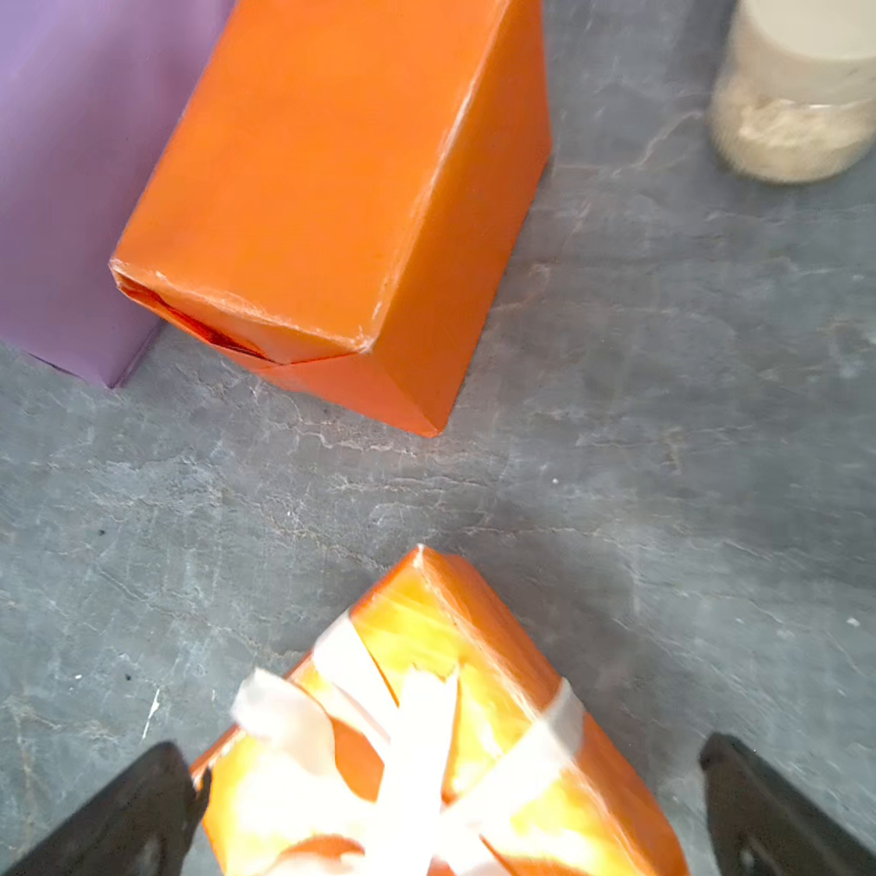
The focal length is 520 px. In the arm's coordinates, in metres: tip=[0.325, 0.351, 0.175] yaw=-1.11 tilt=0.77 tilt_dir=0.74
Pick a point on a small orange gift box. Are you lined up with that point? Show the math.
Small orange gift box: pixel (425, 798)
Spot straight below the gripper: (515, 700)
Offset right in the image ~ -0.029 m
Offset up in the image ~ -0.028 m
Image right, in the arm's axes = (cos(yaw), sin(yaw)) = (cos(-1.11), sin(-1.11)) = (0.445, -0.896)
Image up, in the arm's axes = (-sin(yaw), cos(yaw)) = (0.896, 0.445)
Move = offset right * image right + offset up * image up = -0.029 * (0.445, -0.896) + (-0.028) * (0.896, 0.445) = (-0.038, 0.014) m
Target = tip + move = (0.325, 0.351) + (-0.038, 0.014) = (0.287, 0.365) m
Length of the move = sqrt((-0.038)**2 + 0.014**2) = 0.040 m
Lined up (within 0.02 m)? 0.040 >= 0.02, so no
